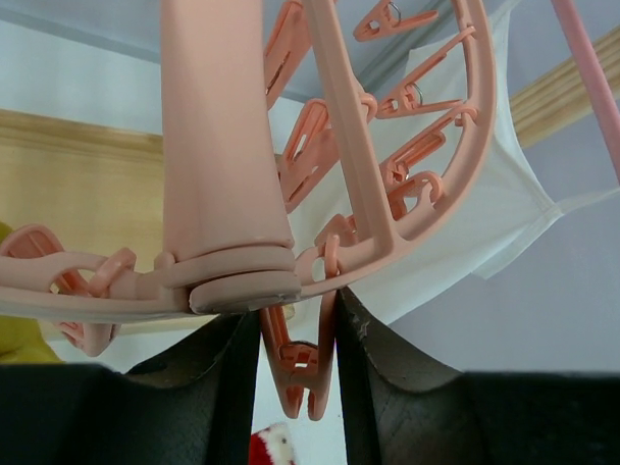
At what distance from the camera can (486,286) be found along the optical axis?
1.726 feet

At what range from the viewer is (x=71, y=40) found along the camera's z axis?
0.538 metres

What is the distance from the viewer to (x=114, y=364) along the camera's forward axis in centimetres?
42.9

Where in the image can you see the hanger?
(226, 139)

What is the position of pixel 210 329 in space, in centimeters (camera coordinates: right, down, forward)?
(-2.4, 2.4, 9.7)

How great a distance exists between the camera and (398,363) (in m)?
0.077

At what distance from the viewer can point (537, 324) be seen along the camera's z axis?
46.7 cm

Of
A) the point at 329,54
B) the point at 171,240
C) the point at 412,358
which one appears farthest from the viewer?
the point at 329,54

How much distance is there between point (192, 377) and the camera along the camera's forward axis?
66 millimetres

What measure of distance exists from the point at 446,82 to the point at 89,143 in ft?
1.311

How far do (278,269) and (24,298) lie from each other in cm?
5.7

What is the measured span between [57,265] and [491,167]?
0.293 metres

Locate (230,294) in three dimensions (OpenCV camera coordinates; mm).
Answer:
(-19, 15, 95)

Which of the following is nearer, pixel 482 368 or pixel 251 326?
pixel 251 326

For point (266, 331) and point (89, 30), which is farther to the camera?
point (89, 30)

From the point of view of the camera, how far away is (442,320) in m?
0.579

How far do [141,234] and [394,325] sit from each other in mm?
410

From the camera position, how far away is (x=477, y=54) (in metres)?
0.165
